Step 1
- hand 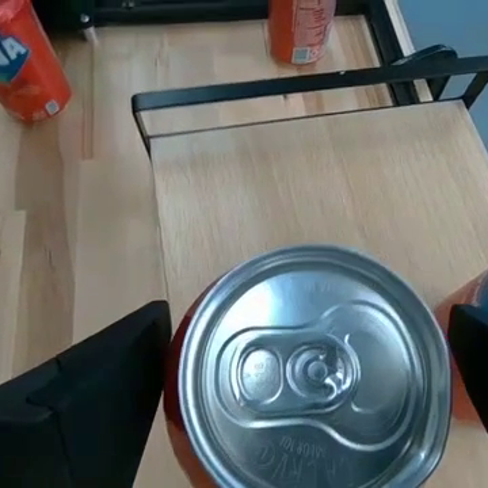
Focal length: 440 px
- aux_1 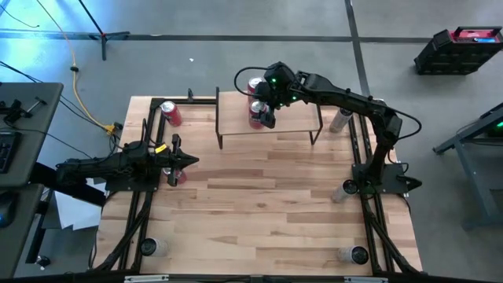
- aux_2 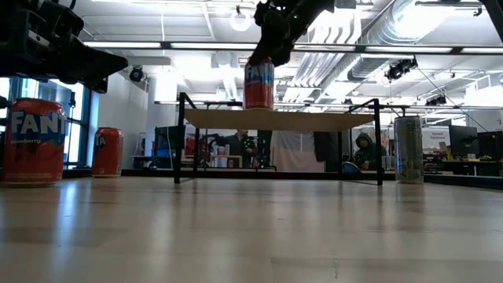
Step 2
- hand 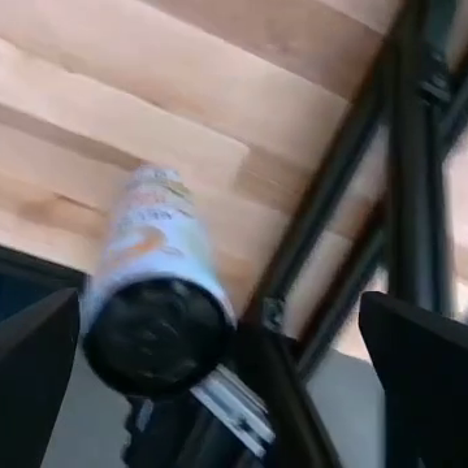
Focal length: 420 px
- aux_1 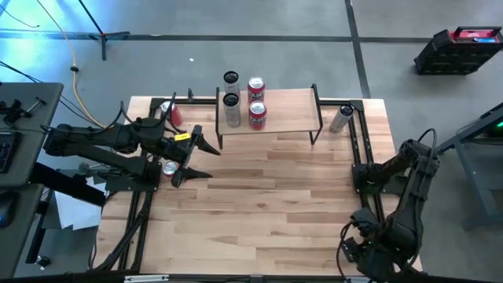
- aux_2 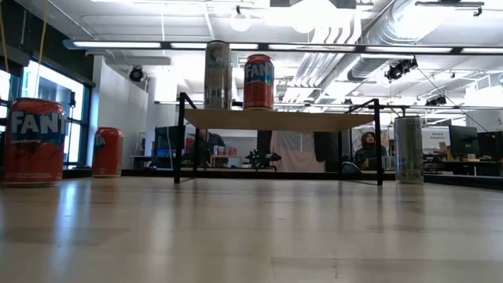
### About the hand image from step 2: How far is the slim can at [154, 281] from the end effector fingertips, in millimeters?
41

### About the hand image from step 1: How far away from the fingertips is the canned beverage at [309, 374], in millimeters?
27

